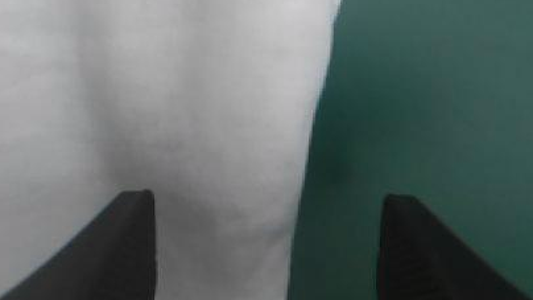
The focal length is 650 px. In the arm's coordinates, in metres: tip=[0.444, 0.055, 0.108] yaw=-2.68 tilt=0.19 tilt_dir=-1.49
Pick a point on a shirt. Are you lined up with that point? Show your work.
Shirt: at (106, 7)
Where the gripper would land: (259, 192)
Error right in the image ≈ -0.030 m
Error up in the image ≈ 0.042 m
Image right, in the arm's axes = (cos(yaw), sin(yaw)) = (cos(-2.68), sin(-2.68)) = (-0.895, -0.445)
Image up, in the arm's axes = (-sin(yaw), cos(yaw)) = (0.445, -0.895)
Move = error right · image right + error up · image up = -0.030 · (-0.895, -0.445) + 0.042 · (0.445, -0.895) = (0.046, -0.024) m
New position = tip + move = (0.444, 0.055) + (0.046, -0.024) = (0.490, 0.031) m
Distance to move = √(0.046² + (-0.024)²) = 0.052 m
Lined up (within 0.02 m)? 0.052 ≥ 0.02, so no
